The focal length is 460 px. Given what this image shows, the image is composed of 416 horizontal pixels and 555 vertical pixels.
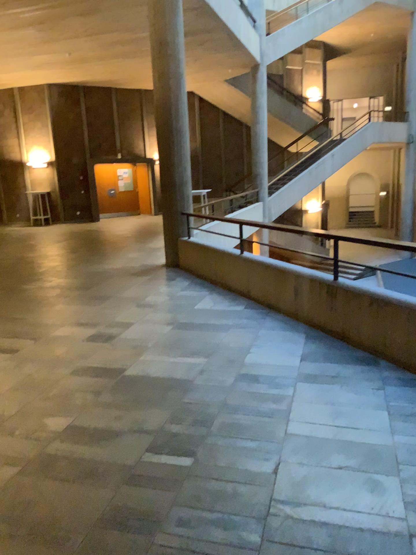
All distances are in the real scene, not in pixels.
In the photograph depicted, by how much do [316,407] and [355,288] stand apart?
4.46ft

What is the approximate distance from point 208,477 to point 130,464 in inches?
17.5

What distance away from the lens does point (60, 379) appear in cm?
362

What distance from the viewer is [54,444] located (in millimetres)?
2729

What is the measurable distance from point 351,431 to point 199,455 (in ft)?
2.99

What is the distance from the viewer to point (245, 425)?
2.86 metres

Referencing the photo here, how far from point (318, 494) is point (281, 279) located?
2.95m

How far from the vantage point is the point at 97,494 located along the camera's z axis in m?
2.29

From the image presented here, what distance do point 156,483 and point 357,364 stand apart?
1.99 m

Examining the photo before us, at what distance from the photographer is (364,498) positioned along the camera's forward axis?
2.17 m

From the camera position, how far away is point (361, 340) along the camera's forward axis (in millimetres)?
3928

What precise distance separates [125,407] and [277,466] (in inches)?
45.9

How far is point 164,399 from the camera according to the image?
324 cm

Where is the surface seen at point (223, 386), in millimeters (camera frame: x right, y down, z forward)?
(119, 845, 3400)

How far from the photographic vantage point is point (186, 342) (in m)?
4.33

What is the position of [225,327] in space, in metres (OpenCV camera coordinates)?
(0.19, 0.57, 4.71)

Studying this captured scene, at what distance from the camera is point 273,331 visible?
450 cm

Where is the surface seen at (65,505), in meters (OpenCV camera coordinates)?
(-0.69, 1.13, 2.22)
